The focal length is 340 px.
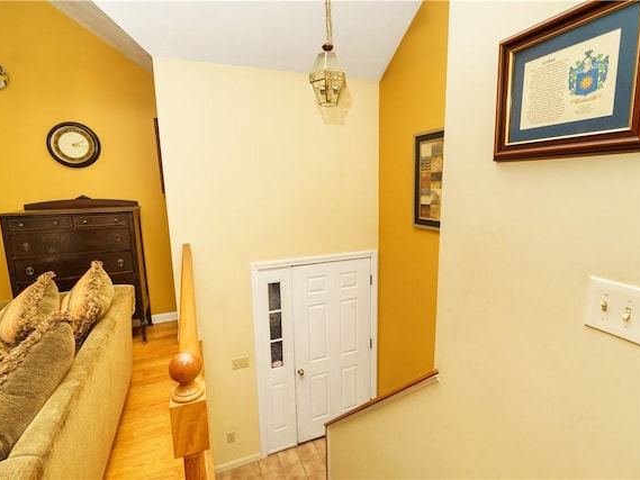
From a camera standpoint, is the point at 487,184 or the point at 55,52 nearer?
the point at 487,184

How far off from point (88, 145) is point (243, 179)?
5.41 feet

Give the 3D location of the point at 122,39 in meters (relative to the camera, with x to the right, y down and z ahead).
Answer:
(-1.78, -1.81, 3.15)

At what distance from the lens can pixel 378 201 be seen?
3.56 meters

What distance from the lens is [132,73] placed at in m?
3.47

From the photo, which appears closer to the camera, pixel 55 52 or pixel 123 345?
pixel 123 345

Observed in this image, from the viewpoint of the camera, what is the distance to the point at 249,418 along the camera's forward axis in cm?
344

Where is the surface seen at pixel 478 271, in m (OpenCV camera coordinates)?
(0.51, 0.10, 1.09)

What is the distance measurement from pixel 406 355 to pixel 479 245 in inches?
97.8

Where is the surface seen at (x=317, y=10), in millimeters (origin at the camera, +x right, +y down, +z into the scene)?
(-12, -1666, 2486)

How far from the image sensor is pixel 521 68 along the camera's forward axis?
891 mm

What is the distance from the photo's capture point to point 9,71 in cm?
316

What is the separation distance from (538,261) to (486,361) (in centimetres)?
39

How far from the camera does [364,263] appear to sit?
3631 mm

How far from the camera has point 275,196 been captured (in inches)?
125

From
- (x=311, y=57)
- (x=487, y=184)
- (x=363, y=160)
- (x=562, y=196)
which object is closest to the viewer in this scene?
(x=562, y=196)

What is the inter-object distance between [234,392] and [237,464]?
76cm

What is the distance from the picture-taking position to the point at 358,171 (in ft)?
11.3

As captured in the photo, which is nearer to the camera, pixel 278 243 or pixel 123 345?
pixel 123 345

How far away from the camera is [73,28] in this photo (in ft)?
10.7

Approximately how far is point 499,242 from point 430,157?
1.85 meters

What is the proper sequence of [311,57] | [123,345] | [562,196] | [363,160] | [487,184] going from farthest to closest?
[363,160] → [311,57] → [123,345] → [487,184] → [562,196]

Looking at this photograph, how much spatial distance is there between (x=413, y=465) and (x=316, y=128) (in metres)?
2.72
